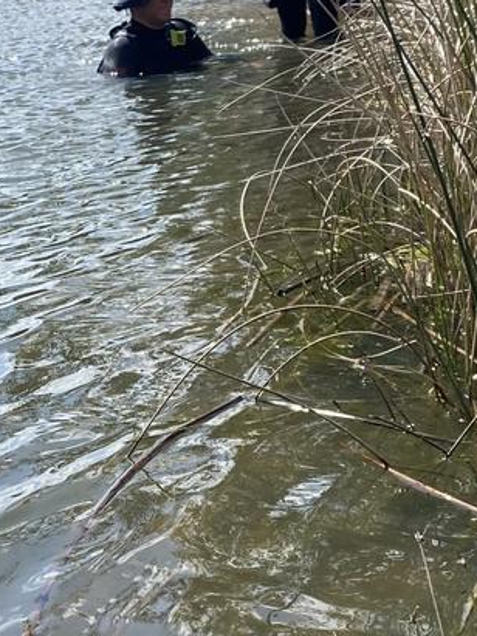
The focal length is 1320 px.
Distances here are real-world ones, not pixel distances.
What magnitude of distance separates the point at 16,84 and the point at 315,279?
22.6ft

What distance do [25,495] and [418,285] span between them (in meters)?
1.15

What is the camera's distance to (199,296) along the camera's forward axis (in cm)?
454

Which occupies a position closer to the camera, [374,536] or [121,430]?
[374,536]

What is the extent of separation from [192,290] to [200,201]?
135 centimetres

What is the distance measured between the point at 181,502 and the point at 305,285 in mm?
1063

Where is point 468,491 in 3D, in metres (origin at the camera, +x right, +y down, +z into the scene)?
(0.51, 0.38, 2.93)

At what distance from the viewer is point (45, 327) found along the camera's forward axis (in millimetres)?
4415

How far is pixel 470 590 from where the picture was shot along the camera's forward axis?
2547 mm

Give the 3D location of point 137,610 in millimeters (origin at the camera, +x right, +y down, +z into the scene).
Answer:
(-202, 581, 2658)

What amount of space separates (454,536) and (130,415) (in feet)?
3.72

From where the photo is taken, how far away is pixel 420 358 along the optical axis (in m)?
3.39

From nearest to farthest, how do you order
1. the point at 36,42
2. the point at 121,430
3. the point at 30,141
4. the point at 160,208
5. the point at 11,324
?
the point at 121,430 < the point at 11,324 < the point at 160,208 < the point at 30,141 < the point at 36,42

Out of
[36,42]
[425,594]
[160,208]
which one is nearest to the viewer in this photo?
[425,594]

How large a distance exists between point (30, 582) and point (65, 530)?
0.22m

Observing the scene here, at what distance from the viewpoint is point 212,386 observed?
12.2ft

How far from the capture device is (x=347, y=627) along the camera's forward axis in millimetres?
2493

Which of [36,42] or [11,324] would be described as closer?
[11,324]

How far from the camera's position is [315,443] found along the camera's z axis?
3.29 metres

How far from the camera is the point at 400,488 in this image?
300 centimetres

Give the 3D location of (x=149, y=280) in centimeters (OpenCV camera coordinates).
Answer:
(-32, -14, 480)

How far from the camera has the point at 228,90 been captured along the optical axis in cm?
882
